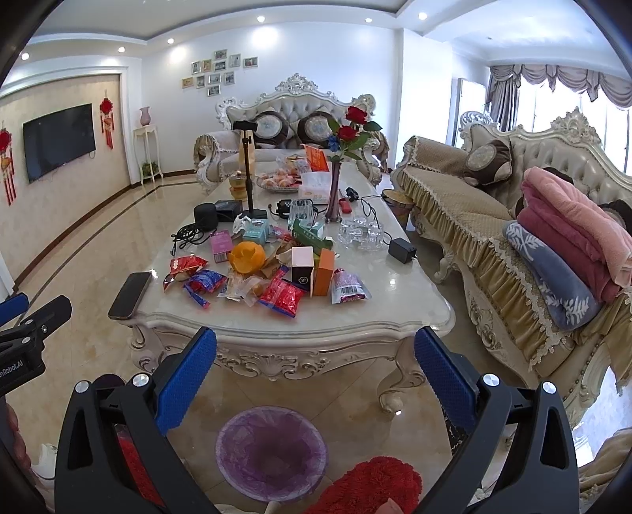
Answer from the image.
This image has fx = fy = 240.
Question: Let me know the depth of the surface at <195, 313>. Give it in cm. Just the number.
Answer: 42.6

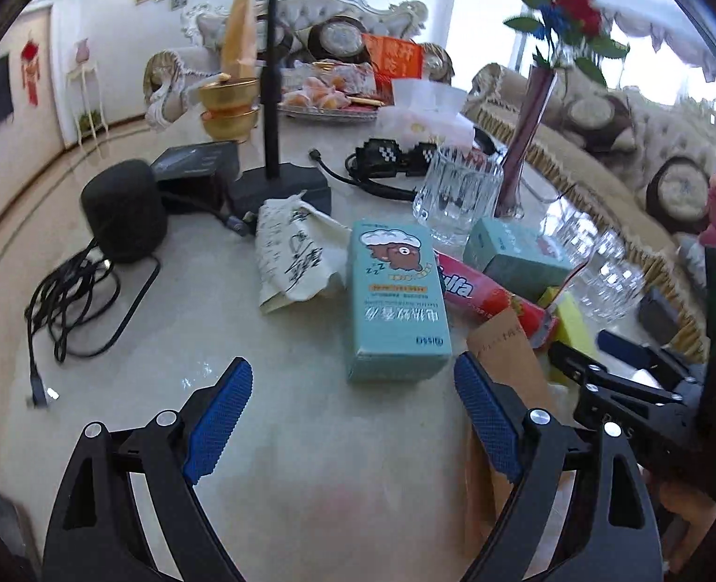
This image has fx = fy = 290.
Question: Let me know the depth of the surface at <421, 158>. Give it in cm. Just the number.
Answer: 32.9

